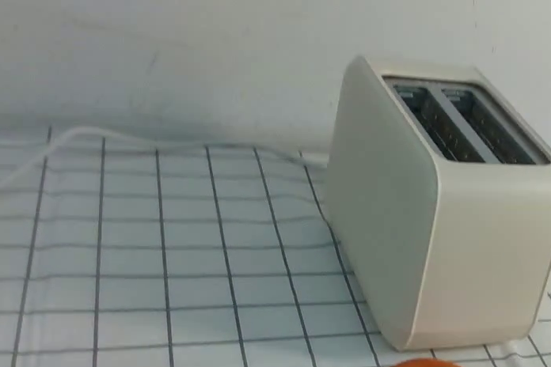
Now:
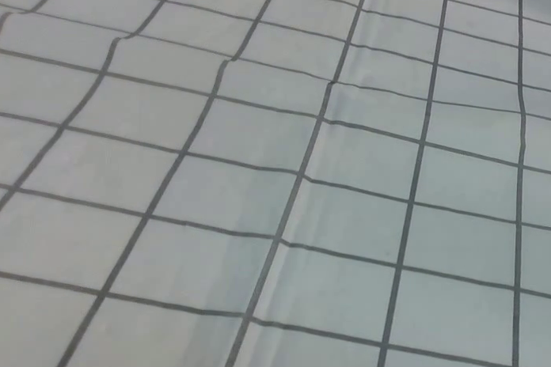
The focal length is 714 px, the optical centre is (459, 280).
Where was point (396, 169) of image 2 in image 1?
out of view
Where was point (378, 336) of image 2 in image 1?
out of view
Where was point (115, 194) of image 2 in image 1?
out of view
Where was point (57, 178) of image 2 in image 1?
out of view
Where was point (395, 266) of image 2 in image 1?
out of view
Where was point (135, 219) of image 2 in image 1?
out of view
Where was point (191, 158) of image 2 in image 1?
out of view
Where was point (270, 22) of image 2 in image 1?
out of view
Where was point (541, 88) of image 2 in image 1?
out of view
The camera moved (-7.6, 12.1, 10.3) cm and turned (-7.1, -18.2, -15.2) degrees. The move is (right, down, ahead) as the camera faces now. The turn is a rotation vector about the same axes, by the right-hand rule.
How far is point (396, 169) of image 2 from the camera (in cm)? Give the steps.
Same point in image 1: out of view, so can't triangulate
Depth by eye ≈ 32.8 cm
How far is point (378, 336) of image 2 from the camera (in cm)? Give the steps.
Same point in image 1: out of view, so can't triangulate
Depth by eye ≈ 25.6 cm
